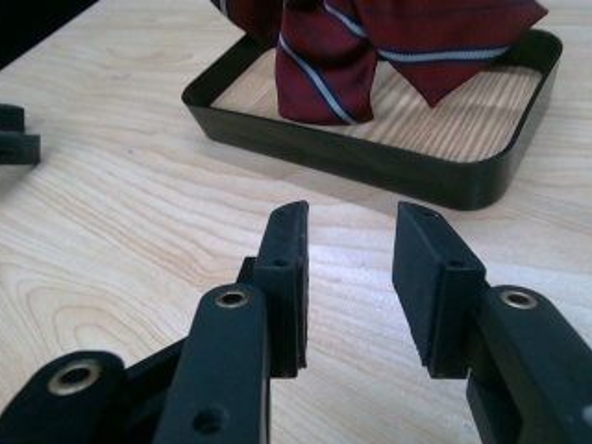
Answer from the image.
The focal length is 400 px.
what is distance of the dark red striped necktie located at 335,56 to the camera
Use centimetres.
20.4 centimetres
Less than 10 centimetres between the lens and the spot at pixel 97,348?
Nope
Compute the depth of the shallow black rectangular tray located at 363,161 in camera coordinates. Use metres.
0.188 metres
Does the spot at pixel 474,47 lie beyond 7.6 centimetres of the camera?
Yep
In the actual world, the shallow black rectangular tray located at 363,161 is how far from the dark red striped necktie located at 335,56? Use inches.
2.4 inches
